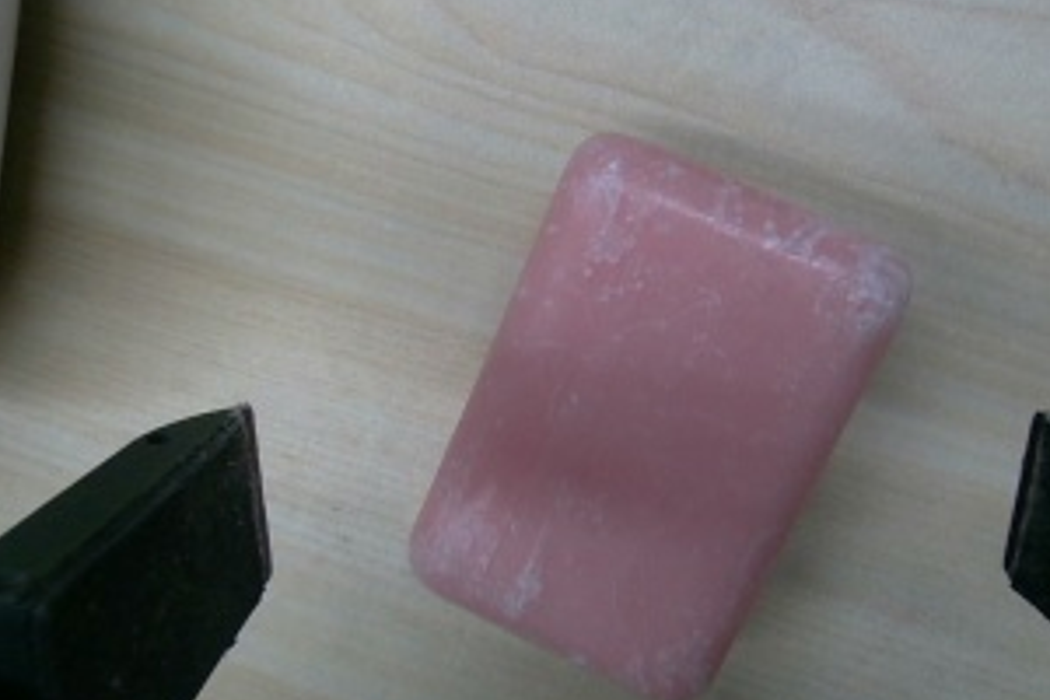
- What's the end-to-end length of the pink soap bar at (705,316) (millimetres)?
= 74
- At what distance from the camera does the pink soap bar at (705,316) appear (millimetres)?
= 107
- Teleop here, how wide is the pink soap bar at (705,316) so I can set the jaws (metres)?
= 0.051
